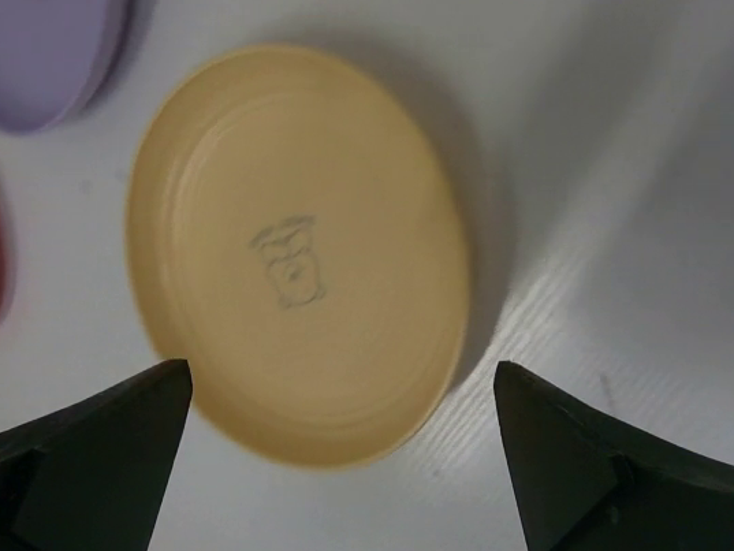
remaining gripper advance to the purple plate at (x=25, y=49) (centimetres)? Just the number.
26
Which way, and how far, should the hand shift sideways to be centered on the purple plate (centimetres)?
21 left
